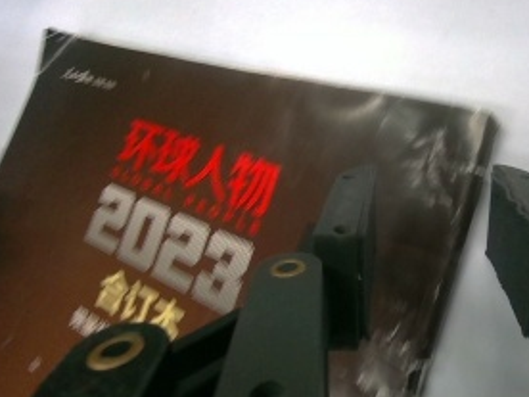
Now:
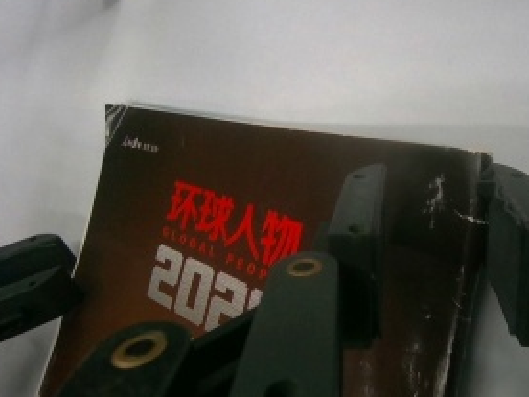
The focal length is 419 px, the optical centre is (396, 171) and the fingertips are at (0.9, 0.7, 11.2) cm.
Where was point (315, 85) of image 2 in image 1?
[304, 39]
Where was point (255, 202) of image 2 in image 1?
[227, 144]
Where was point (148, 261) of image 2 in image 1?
[89, 204]
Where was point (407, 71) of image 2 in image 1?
[401, 37]
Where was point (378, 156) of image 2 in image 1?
[367, 112]
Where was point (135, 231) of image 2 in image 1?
[74, 170]
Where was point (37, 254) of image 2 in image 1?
out of view
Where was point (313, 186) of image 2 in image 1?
[294, 136]
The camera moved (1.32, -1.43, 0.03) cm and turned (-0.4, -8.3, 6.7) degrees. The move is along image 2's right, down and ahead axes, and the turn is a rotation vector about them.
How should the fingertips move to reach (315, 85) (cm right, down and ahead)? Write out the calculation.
Same point in image 1: (304, 39)
Lens distortion: small
Corrected for the turn = (304, 39) rotated by (0.4, 8.3, -6.7) degrees = (351, 47)
Parallax in y = 47 − 85 = -38 px
Pixels from centre = 47 − 171 = -124 px
Depth = (focal length × move down − pixels from centre × move ahead) ÷ parallax = (419 × (-1.43) − (-124) × 0.03) ÷ (-38) = (-599.17 − (-3.72)) ÷ (-38) = -595.45 ÷ (-38) = 15.7 cm
Right of the camera = (x − centre x) × depth ÷ focal length = (315 − 396) × 15.7 ÷ 419 = -3.0 cm
Down from the camera = (y − centre y) × depth ÷ focal length = (85 − 171) × 15.7 ÷ 419 = -3.2 cm
Offset = (right, down, depth) − fingertips = (-3.0, -3.2, 15.7) − (0.9, 0.7, 11.2) = (-3.9, -3.9, 4.5) cm
Between the fingers? no
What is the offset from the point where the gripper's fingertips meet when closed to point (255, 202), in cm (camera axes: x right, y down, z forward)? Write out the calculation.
Same point in image 1: (227, 144)
Lens distortion: small
Corrected for the turn = (227, 144) rotated by (0.4, 8.3, -6.7) degrees = (292, 158)
Parallax in y = 158 − 202 = -44 px
Pixels from centre = 158 − 171 = -13 px
Depth = (focal length × move down − pixels from centre × move ahead) ÷ parallax = (419 × (-1.43) − (-13) × 0.03) ÷ (-44) = (-599.17 − (-0.39)) ÷ (-44) = -598.78 ÷ (-44) = 13.6 cm
Right of the camera = (x − centre x) × depth ÷ focal length = (255 − 396) × 13.6 ÷ 419 = -4.6 cm
Down from the camera = (y − centre y) × depth ÷ focal length = (202 − 171) × 13.6 ÷ 419 = 1.0 cm
Offset = (right, down, depth) − fingertips = (-4.6, 1.0, 13.6) − (0.9, 0.7, 11.2) = (-5.5, 0.3, 2.4) cm
Between the fingers? no
